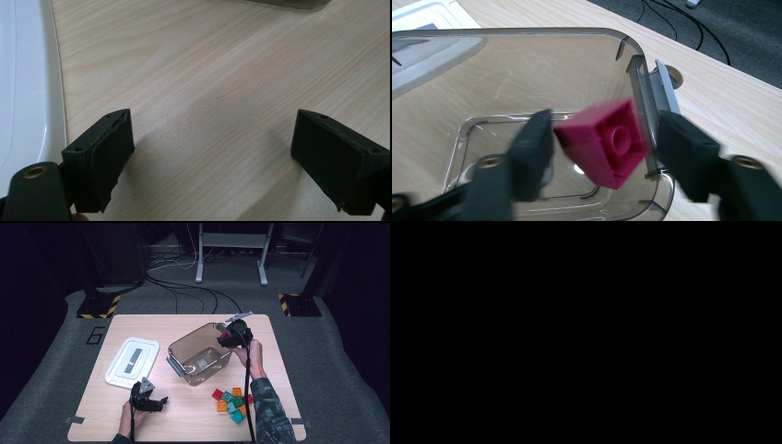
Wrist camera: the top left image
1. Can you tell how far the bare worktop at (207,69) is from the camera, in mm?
About 129 millimetres.
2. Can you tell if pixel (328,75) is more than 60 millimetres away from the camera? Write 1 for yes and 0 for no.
1
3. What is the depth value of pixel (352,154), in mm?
About 61 millimetres.
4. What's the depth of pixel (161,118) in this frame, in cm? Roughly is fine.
About 11 centimetres.
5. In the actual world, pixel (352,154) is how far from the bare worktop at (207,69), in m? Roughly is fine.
About 0.09 metres.
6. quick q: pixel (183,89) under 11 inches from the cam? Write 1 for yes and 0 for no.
1
